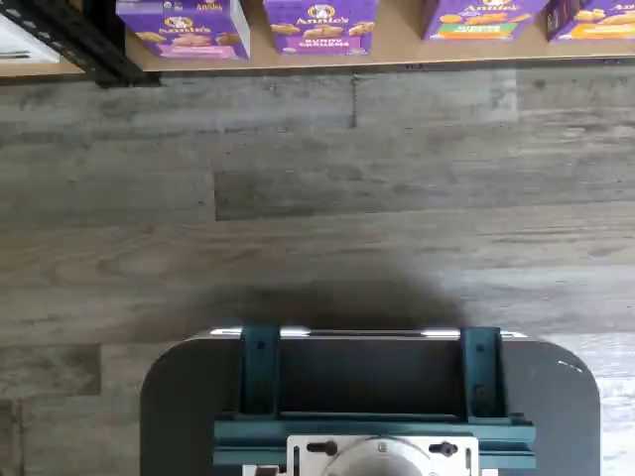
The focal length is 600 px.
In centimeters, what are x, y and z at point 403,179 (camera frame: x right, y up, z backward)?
(12.8, 11.4, -98.6)

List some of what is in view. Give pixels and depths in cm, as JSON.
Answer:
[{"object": "shelf board", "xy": [397, 48], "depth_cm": 92.3}]

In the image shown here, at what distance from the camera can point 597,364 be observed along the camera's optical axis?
3.184 ft

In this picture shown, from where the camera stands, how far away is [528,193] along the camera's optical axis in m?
0.981

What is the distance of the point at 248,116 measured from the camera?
995 mm

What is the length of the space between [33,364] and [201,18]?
634mm

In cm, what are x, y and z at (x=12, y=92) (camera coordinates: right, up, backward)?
(-52.4, 26.1, -100.6)

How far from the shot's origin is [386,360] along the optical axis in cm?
64.9

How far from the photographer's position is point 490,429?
0.591 m

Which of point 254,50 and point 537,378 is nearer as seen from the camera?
point 537,378

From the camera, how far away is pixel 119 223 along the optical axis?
39.32 inches

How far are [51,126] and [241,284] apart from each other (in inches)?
16.23

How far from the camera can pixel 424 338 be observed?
0.654 meters

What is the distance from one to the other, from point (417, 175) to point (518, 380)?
0.420 metres

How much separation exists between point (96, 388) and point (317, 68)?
25.28 inches

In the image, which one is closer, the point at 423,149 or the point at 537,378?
the point at 537,378

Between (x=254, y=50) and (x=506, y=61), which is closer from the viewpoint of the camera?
(x=254, y=50)

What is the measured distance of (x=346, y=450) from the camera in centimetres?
56.8
